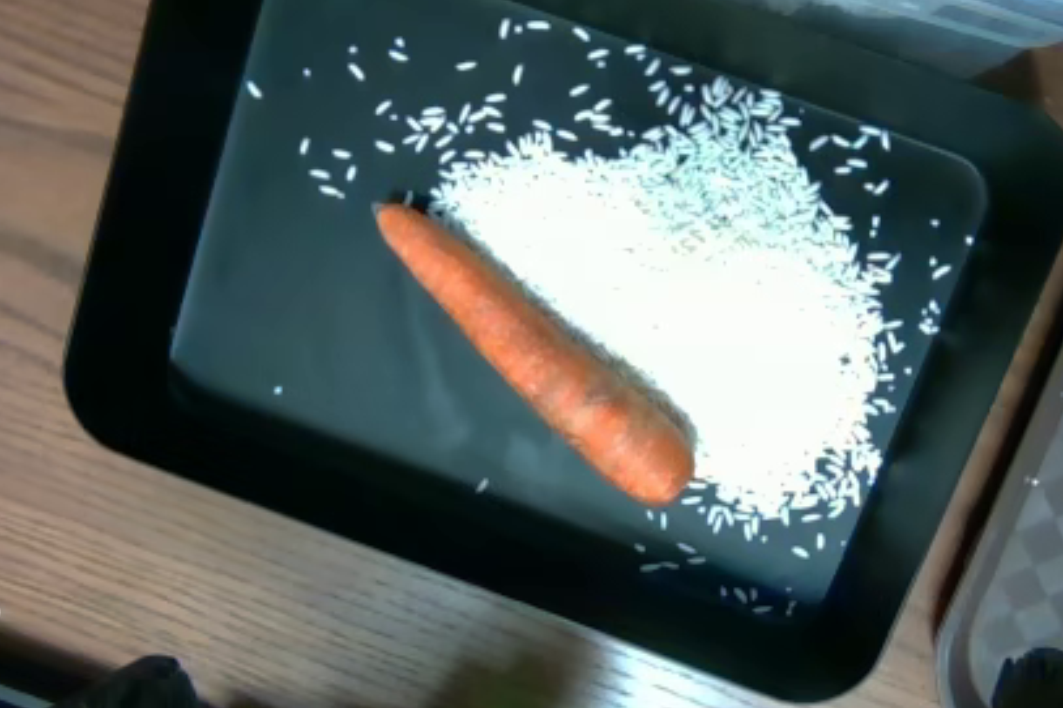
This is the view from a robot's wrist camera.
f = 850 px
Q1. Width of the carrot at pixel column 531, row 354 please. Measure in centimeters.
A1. 2.4 centimeters

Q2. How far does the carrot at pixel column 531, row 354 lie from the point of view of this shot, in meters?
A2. 0.271 meters

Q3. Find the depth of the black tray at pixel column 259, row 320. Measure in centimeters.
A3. 29.9 centimeters

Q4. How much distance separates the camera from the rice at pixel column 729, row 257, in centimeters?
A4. 27.9 centimeters

